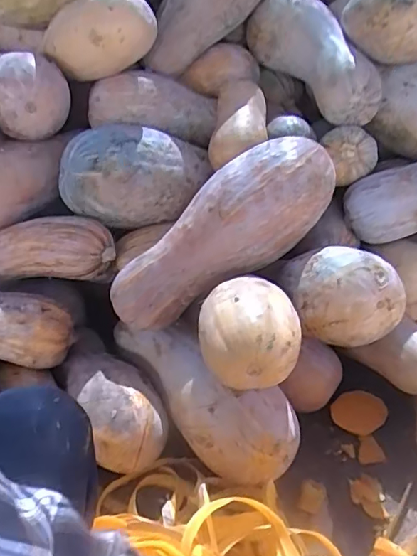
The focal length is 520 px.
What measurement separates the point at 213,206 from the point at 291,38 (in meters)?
0.555

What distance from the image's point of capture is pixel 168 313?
2.857 ft

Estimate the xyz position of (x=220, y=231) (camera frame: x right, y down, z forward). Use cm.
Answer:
(2.1, -7.8, 86.8)

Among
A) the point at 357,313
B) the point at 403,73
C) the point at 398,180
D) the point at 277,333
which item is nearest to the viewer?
the point at 277,333

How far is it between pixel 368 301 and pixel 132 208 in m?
0.455

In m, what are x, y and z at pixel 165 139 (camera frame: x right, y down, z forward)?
(-0.083, -0.267, 1.000)

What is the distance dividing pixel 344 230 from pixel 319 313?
29.9 centimetres

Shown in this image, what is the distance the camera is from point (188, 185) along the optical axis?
1.020 m

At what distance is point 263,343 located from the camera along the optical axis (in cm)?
69.0

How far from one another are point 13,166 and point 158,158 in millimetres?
260

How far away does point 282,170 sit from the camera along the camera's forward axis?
0.880 meters

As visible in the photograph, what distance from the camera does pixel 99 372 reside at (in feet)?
2.878

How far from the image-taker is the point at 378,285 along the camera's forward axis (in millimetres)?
786

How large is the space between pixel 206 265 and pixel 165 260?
0.230 feet

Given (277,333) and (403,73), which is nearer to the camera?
(277,333)

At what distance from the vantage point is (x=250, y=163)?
35.25 inches

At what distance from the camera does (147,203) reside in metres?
0.976

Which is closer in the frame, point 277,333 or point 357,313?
point 277,333

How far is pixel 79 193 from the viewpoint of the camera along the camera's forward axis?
94.0 cm

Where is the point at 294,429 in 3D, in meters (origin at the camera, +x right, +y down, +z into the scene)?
(0.137, 0.240, 0.825)

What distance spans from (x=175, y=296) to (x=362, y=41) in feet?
2.075

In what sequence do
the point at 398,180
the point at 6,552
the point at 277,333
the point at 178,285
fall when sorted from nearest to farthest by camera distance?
the point at 6,552 < the point at 277,333 < the point at 178,285 < the point at 398,180

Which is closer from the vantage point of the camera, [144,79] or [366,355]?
[366,355]
